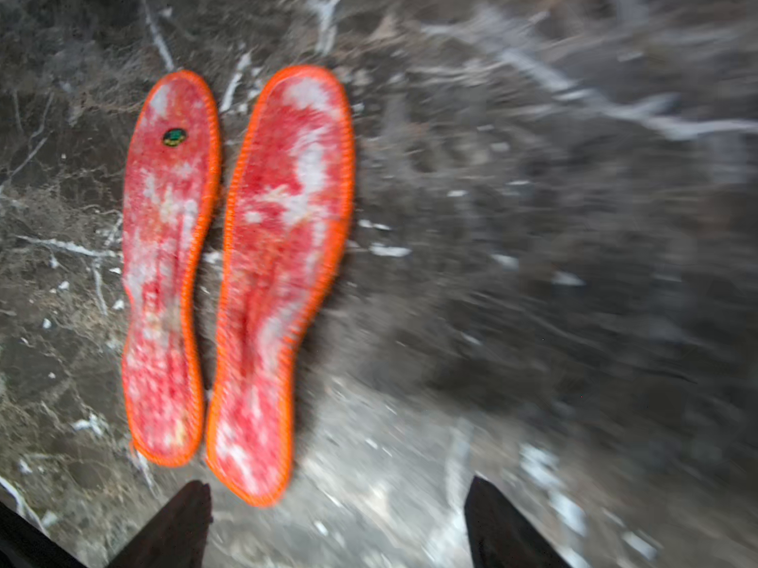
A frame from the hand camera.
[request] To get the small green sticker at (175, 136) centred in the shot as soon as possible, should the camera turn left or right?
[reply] Left.
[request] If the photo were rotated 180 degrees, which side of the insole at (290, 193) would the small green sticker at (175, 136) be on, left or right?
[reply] Right.
